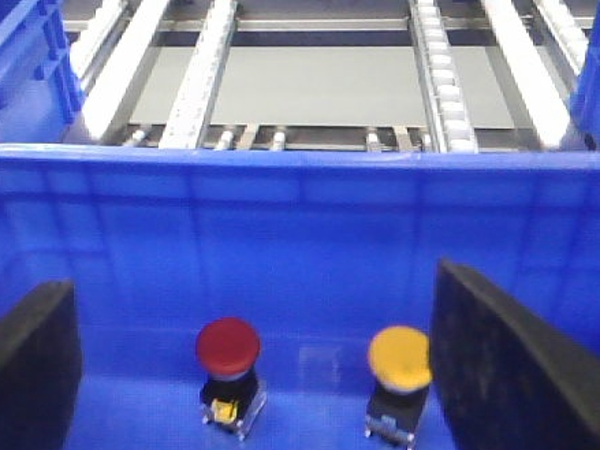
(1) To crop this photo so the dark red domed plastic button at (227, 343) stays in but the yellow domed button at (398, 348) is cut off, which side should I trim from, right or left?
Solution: right
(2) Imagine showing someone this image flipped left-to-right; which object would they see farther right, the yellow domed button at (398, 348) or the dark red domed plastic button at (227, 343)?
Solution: the dark red domed plastic button
